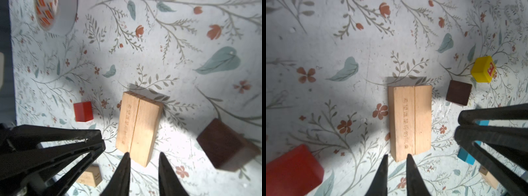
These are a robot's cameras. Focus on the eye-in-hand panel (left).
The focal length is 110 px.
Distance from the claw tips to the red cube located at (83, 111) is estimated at 0.131 m.
